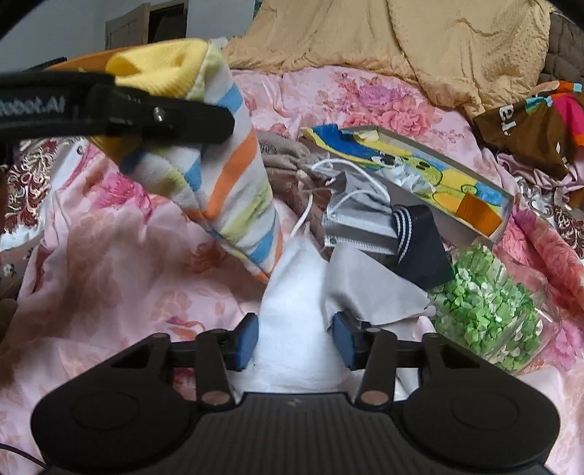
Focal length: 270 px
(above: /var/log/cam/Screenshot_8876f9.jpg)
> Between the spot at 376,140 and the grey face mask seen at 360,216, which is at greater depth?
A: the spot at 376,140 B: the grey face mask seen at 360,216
A: the spot at 376,140
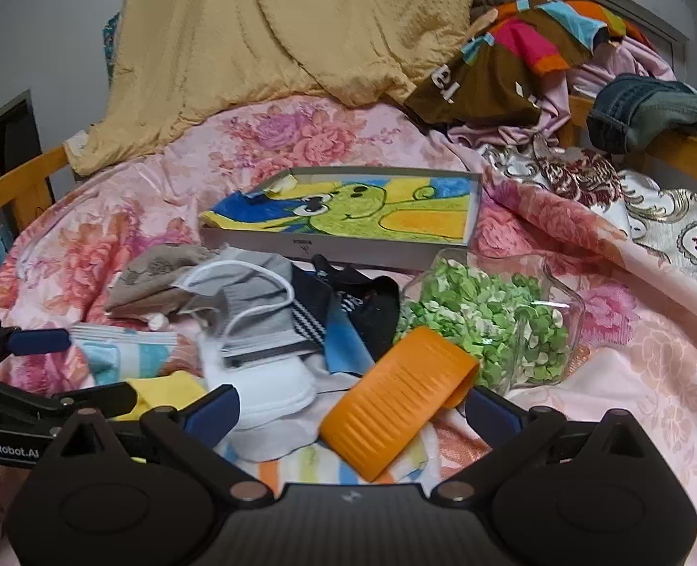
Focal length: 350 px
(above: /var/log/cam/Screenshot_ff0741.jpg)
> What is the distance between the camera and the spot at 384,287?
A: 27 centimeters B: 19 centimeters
A: 27 centimeters
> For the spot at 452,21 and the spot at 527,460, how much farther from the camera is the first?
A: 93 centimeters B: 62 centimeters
B: 62 centimeters
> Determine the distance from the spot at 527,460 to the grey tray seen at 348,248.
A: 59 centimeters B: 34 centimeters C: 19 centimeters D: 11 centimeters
B: 34 centimeters
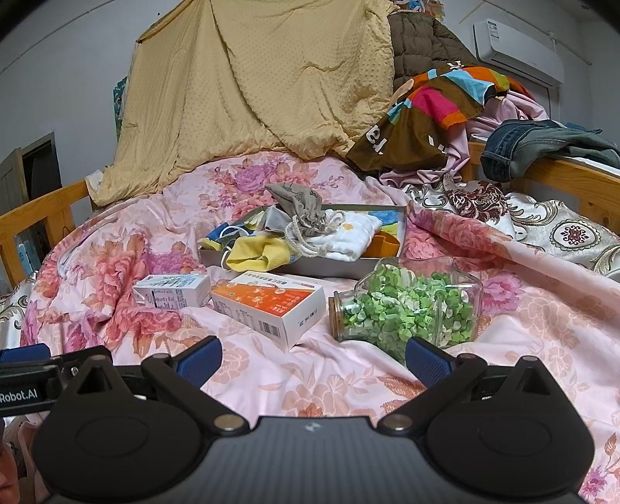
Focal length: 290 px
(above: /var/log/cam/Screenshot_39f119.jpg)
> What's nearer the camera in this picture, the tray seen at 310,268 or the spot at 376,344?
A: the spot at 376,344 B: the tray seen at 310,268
A: the spot at 376,344
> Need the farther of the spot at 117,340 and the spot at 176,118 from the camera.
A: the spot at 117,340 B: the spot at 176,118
B: the spot at 176,118
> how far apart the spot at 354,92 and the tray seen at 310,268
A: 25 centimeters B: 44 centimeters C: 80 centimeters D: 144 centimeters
C: 80 centimeters
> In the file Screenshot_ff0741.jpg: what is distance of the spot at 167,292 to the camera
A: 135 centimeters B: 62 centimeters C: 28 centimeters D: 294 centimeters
C: 28 centimeters
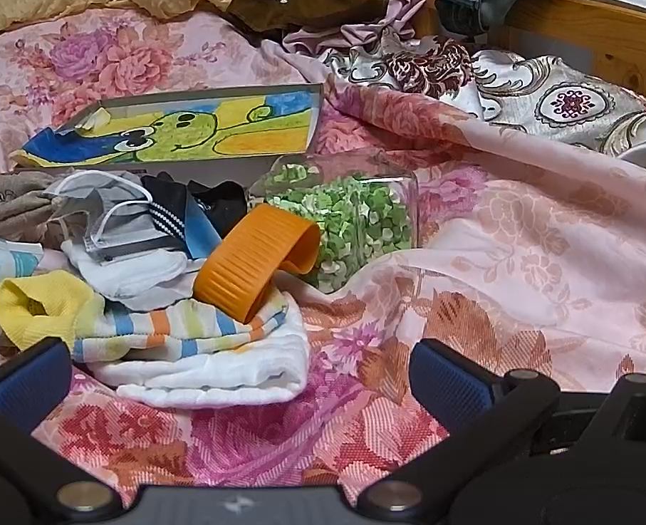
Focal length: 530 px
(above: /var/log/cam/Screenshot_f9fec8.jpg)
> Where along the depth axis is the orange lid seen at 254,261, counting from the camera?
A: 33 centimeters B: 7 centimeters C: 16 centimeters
A: 33 centimeters
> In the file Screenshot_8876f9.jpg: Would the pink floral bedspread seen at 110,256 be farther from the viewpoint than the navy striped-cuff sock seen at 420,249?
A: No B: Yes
A: No
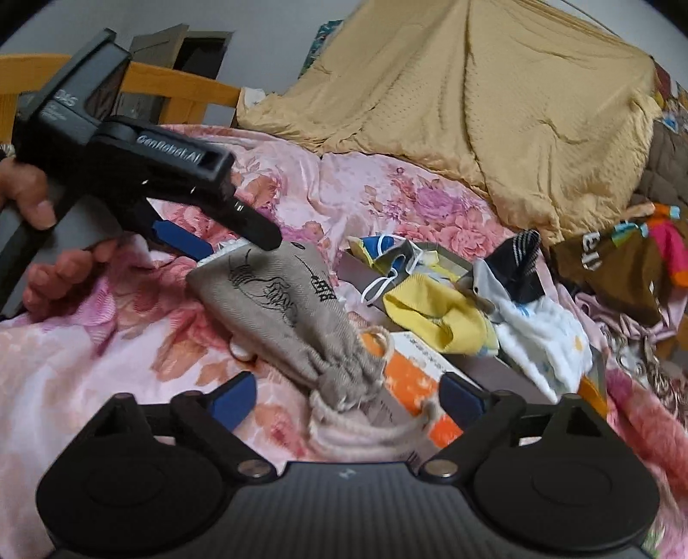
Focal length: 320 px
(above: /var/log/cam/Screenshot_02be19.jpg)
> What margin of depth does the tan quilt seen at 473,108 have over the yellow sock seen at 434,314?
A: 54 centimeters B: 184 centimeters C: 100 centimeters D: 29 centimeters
A: 54 centimeters
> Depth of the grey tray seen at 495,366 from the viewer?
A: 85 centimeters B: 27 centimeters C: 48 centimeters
B: 27 centimeters
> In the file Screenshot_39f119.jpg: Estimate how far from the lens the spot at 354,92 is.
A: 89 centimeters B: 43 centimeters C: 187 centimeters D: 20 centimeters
A: 89 centimeters
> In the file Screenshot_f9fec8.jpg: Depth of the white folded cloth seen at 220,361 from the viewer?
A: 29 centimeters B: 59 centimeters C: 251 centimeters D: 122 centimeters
A: 29 centimeters
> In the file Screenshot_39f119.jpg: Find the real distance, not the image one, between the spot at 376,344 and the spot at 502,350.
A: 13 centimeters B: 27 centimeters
A: 13 centimeters
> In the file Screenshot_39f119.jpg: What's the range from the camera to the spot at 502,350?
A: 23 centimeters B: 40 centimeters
A: 23 centimeters
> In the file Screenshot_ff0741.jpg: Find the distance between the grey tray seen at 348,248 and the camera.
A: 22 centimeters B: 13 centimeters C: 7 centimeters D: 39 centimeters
D: 39 centimeters
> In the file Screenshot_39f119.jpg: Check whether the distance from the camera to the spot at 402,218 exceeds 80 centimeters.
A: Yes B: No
B: No
